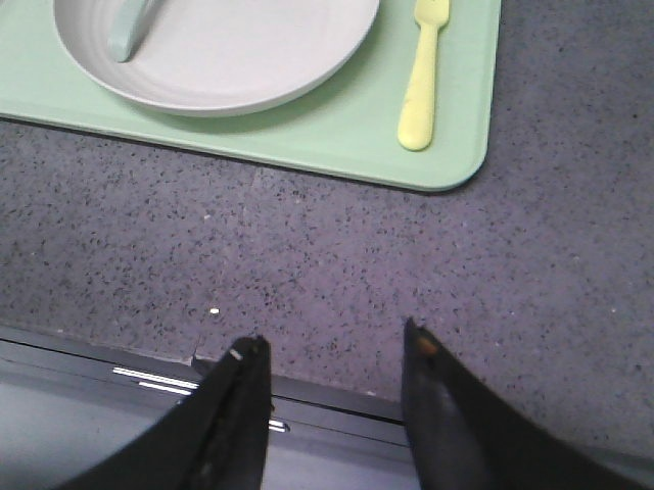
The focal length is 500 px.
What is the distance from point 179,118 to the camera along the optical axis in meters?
0.338

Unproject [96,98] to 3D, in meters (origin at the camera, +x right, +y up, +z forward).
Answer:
(-0.154, 0.091, 0.344)

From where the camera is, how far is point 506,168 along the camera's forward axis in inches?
12.64

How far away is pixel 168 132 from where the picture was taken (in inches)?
13.06

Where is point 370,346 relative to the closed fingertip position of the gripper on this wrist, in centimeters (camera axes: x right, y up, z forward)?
(2.2, -2.9, 15.5)

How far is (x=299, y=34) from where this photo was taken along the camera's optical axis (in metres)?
0.367

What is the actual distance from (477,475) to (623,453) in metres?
0.237

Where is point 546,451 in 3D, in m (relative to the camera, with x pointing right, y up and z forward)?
(0.030, -0.029, 0.068)

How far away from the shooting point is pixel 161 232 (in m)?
0.303

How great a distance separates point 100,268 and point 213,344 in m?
0.082

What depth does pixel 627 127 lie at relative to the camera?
0.335 metres

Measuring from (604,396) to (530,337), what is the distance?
44mm

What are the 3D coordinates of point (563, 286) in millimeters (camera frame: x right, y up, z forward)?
(135, -30, 286)

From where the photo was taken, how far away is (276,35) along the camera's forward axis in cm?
36.6

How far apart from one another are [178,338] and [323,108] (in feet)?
0.573

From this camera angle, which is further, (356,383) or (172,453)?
(356,383)

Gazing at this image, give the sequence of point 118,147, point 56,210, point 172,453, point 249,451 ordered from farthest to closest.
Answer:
point 118,147 → point 56,210 → point 249,451 → point 172,453

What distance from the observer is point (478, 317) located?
0.278 metres

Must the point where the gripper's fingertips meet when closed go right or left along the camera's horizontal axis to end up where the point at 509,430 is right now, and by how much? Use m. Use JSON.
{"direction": "right", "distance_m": 0.024}

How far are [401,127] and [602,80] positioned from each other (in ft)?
0.492

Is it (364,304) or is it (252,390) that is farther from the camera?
(364,304)

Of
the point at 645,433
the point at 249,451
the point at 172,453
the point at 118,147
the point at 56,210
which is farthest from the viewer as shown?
the point at 118,147

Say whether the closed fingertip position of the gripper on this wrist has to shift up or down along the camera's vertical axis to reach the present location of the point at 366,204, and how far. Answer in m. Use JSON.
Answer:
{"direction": "up", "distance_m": 0.050}

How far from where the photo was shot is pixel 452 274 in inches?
11.42

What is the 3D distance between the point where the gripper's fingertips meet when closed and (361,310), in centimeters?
16.6

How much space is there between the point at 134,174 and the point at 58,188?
46mm

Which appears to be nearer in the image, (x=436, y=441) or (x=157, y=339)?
(x=436, y=441)
